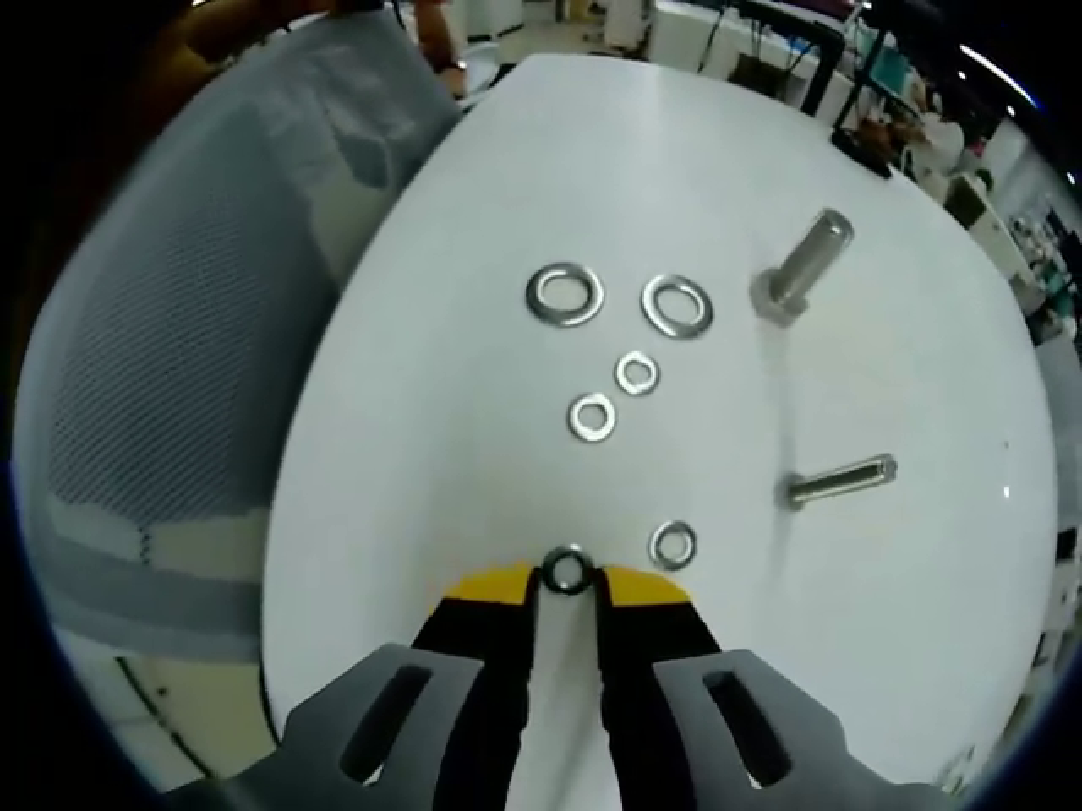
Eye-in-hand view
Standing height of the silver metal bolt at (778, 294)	65 mm
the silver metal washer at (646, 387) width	19 mm
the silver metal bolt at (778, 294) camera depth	145 mm
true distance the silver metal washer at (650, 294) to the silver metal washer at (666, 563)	118 mm
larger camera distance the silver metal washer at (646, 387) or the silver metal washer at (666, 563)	the silver metal washer at (646, 387)
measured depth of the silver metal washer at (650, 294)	158 mm
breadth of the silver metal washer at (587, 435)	19 mm
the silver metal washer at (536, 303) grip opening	36 mm
